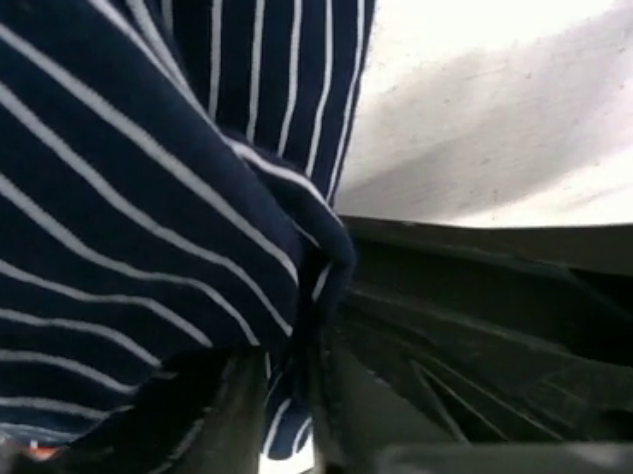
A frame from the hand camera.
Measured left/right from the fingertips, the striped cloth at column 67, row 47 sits 2.4 centimeters to the left.
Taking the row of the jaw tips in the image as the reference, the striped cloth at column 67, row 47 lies above it.
